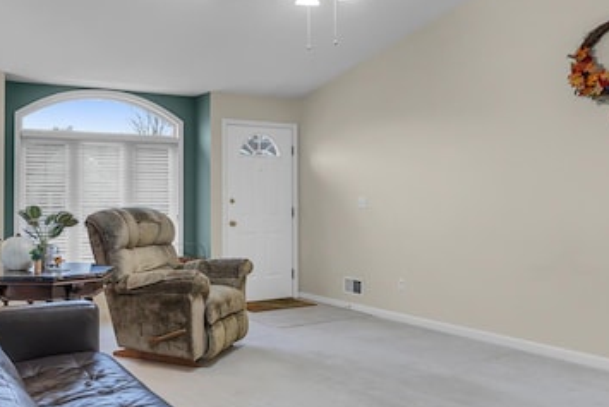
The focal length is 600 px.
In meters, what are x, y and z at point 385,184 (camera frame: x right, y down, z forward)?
(0.78, -0.18, 6.02)

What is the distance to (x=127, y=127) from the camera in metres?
6.42

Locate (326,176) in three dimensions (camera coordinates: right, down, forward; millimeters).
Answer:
(235, -301, 6783)

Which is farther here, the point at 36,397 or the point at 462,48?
the point at 462,48

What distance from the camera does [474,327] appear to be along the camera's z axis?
201 inches

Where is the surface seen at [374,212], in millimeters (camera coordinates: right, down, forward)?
(696, 94, 6121)

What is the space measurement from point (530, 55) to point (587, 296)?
1831 millimetres

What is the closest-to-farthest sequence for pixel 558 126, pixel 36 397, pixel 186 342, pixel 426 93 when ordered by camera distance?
1. pixel 36 397
2. pixel 186 342
3. pixel 558 126
4. pixel 426 93

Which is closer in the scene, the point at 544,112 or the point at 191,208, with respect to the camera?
the point at 544,112

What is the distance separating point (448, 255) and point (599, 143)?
1.54 meters

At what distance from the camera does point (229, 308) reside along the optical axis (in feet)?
14.1

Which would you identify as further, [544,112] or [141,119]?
[141,119]

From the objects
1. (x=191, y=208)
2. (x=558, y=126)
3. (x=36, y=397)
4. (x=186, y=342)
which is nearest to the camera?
(x=36, y=397)

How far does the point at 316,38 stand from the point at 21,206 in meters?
3.30

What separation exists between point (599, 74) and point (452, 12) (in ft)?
4.99

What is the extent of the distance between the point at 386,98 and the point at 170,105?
2.41m

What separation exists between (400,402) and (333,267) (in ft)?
10.9

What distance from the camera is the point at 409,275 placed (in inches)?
225

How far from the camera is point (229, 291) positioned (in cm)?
441

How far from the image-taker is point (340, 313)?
20.1 feet

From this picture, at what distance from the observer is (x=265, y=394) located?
344cm

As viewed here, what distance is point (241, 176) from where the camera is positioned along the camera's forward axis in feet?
22.1

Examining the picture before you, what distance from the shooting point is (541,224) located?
4.66 meters
